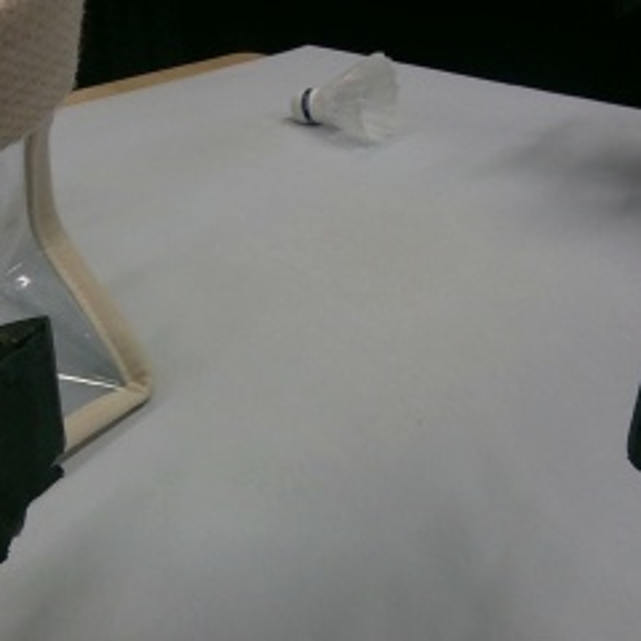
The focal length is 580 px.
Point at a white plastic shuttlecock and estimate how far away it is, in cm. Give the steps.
Position in the image: (351, 105)
Edge pixels: (295, 97), (396, 97)
Size in the image = 396 - 295 = 101 px
True size: about 8.0 cm
Depth = focal length * true size / size in the image = 580 * 8.0 / 101 = 45.9 cm
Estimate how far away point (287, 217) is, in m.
0.33
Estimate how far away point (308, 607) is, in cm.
15.0
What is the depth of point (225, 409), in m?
0.21
